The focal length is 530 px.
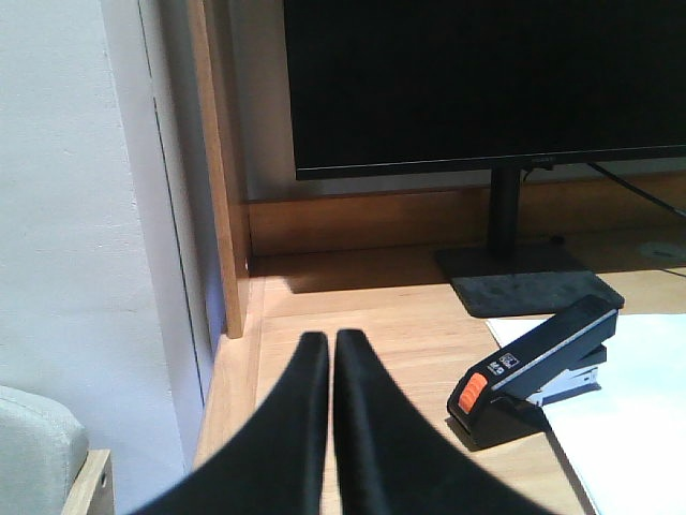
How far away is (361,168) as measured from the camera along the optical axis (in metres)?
0.558

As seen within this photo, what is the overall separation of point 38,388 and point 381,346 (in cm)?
36.5

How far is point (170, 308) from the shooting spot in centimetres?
58.5

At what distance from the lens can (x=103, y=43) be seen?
0.442 meters

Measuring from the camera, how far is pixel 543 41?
0.528m

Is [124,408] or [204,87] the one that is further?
[124,408]

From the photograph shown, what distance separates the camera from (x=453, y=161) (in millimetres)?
561

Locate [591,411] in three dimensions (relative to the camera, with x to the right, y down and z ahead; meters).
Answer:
(0.210, 0.140, 0.424)

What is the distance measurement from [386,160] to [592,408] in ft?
0.975

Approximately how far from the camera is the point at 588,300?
1.402 feet

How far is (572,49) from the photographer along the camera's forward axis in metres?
0.532

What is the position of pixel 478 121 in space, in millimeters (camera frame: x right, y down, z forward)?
(156, -121, 550)

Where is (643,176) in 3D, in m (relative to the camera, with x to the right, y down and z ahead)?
(0.461, -0.089, 0.773)

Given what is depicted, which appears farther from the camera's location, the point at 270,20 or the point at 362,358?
the point at 270,20

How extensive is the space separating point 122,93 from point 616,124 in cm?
49.7

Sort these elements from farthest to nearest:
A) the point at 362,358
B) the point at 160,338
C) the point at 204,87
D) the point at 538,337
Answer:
the point at 160,338, the point at 204,87, the point at 538,337, the point at 362,358

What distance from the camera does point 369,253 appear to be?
0.757 meters

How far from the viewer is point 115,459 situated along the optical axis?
604mm

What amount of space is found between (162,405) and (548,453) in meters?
0.394

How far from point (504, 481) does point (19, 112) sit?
48.8 cm

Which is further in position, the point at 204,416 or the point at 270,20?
the point at 270,20

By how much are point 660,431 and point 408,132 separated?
1.122 ft

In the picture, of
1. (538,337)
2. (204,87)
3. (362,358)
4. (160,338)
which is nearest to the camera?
(362,358)
